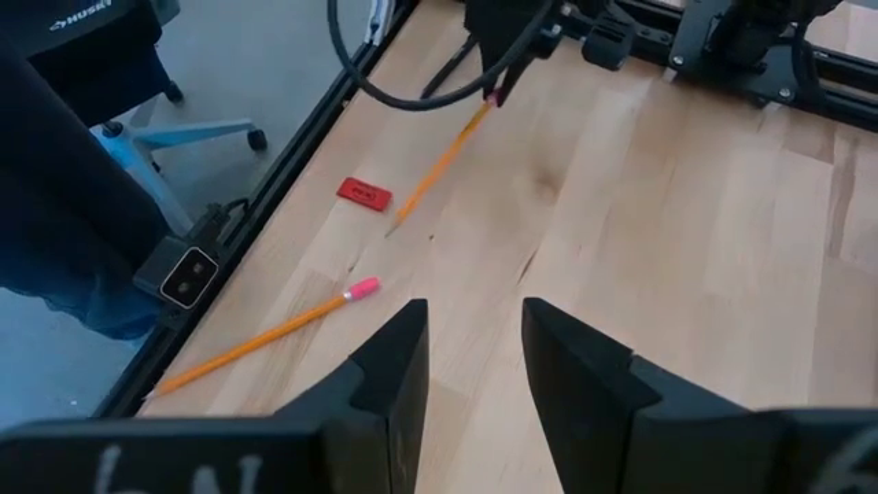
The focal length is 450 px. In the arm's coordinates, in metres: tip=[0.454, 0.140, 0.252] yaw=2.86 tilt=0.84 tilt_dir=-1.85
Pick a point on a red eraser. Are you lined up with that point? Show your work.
Red eraser: at (364, 194)
Going straight down, the gripper lands at: (453, 427)
Offset right in the picture ≈ -0.080 m
Offset up in the picture ≈ 0.202 m
Picture right, in the arm's axes = (cos(yaw), sin(yaw)) = (cos(2.86), sin(2.86)) = (-0.961, 0.278)
Picture up, in the arm's axes = (-sin(yaw), cos(yaw)) = (-0.278, -0.961)
Move = offset right × picture right + offset up × picture up = -0.080 × (-0.961, 0.278) + 0.202 × (-0.278, -0.961) = (0.021, -0.216) m
Goal = tip + move = (0.454, 0.140) + (0.021, -0.216) = (0.475, -0.076) m
Distance to move = √(0.021² + (-0.216)²) = 0.217 m
Lined up (within 0.02 m)? 0.217 ≥ 0.02, so no
